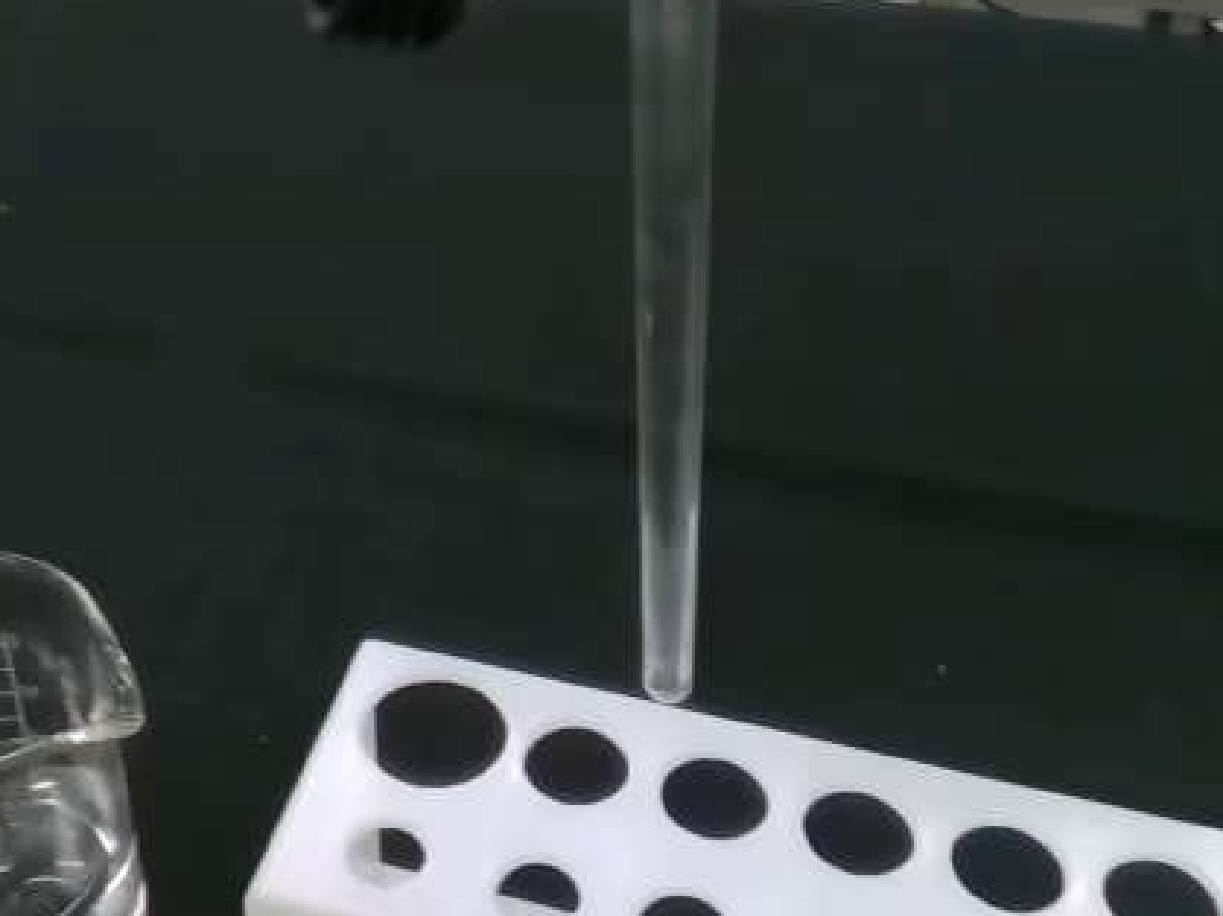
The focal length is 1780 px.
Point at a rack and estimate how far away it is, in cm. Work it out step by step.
Location: (815, 873)
Endpoints: (275, 827), (1209, 827)
Size in the image = 1209 - 275 = 934 px
Actual size: about 19.3 cm
Depth = focal length * actual size / size in the image = 1780 * 19.3 / 934 = 36.8 cm
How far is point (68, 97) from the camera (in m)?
0.773
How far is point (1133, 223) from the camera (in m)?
0.691
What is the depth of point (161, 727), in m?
0.492
